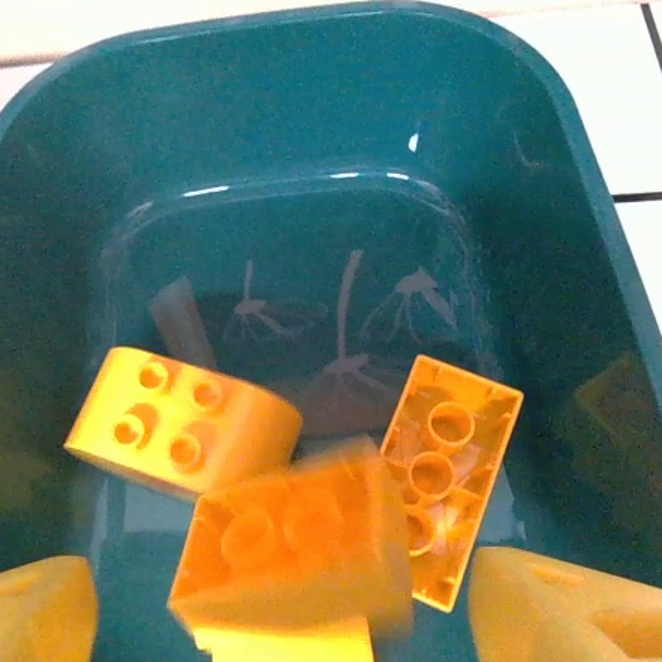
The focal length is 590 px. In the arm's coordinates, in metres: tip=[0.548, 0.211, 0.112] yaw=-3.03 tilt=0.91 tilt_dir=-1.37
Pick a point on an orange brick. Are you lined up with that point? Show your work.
Orange brick: at (297, 562)
Spot straight below the gripper: (296, 598)
Error right in the picture ≈ 0.001 m
Error up in the picture ≈ 0.007 m
Picture right, in the arm's axes = (cos(yaw), sin(yaw)) = (cos(-3.03), sin(-3.03)) = (-0.994, -0.111)
Picture up, in the arm's axes = (-sin(yaw), cos(yaw)) = (0.111, -0.994)
Move = error right * picture right + error up * picture up = 0.001 * (-0.994, -0.111) + 0.007 * (0.111, -0.994) = (0.000, -0.007) m
New position = tip + move = (0.548, 0.211) + (0.000, -0.007) = (0.548, 0.204) m
Distance to move = sqrt(0.000^2 + (-0.007)^2) = 0.007 m
Lined up (within 0.02 m)? 0.007 < 0.02, so yes
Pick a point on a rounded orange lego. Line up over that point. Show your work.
Rounded orange lego: at (180, 424)
Spot straight below the gripper: (296, 598)
Error right in the picture ≈ -0.030 m
Error up in the picture ≈ 0.045 m
Picture right, in the arm's axes = (cos(yaw), sin(yaw)) = (cos(-3.03), sin(-3.03)) = (-0.994, -0.111)
Picture up, in the arm's axes = (-sin(yaw), cos(yaw)) = (0.111, -0.994)
Move = error right * picture right + error up * picture up = -0.030 * (-0.994, -0.111) + 0.045 * (0.111, -0.994) = (0.035, -0.041) m
New position = tip + move = (0.548, 0.211) + (0.035, -0.041) = (0.583, 0.170) m
Distance to move = sqrt(0.035^2 + (-0.041)^2) = 0.054 m
Lined up before moving (within 0.02 m)? 0.054 >= 0.02, so no
